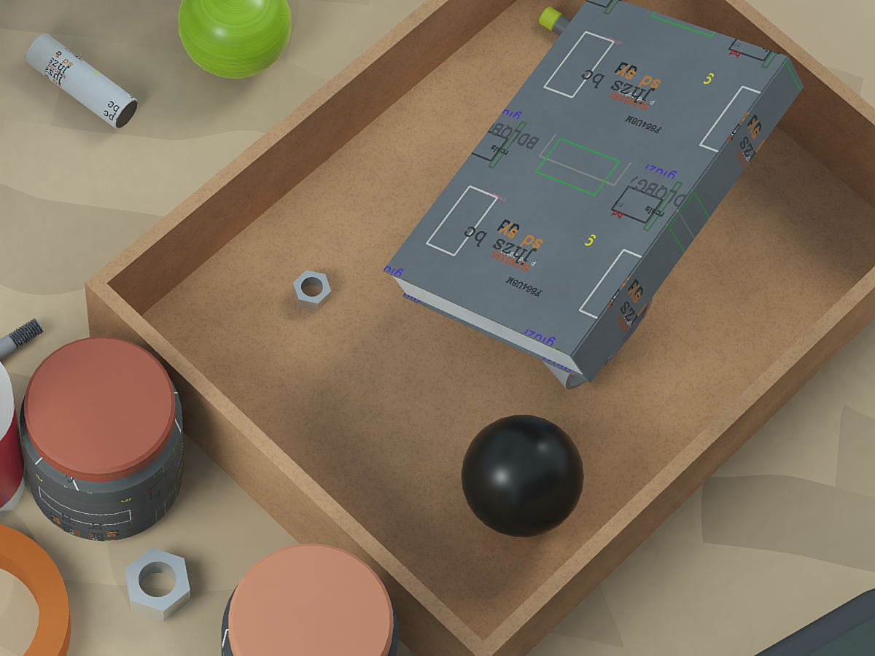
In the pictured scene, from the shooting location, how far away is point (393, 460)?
1.49 m

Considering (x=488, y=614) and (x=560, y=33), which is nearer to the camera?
(x=488, y=614)

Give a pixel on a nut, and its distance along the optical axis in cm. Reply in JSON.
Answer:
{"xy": [314, 280], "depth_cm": 153.1}

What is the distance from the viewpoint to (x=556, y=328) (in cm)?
139.5

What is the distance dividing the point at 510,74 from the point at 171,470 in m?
0.34

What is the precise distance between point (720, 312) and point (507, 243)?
0.17 meters

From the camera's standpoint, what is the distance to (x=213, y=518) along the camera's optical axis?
147.2 cm

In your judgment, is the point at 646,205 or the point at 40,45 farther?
the point at 40,45

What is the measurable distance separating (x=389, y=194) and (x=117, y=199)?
158 mm

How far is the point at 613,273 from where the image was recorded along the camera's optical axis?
4.590 ft

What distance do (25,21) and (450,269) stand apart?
1.093ft

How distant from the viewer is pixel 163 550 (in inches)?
57.56

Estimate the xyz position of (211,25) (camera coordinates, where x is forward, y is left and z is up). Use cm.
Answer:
(154.7, 13.1, 17.4)

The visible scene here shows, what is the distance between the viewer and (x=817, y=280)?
5.123 ft

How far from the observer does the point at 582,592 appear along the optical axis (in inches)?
57.11

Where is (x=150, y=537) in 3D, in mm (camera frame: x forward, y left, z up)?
(1465, 157, -115)

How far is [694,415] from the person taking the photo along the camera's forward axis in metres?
1.52

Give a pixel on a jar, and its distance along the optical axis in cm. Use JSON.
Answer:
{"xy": [103, 439], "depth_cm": 138.6}
